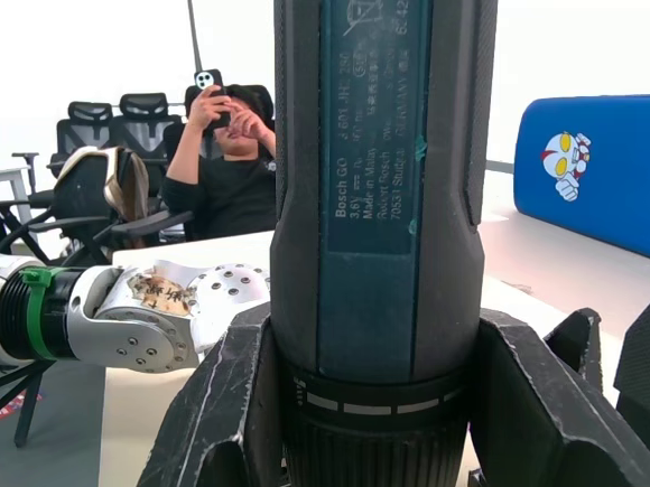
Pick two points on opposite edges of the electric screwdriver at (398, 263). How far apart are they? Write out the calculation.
Actual size ≈ 3.4 cm
Edge pixels: (271, 262), (483, 265)
Apparent size = √((483 - 271)² + (265 - 262)²) = 212 px
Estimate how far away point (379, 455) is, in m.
0.07
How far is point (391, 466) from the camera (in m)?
0.07
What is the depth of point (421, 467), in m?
0.08
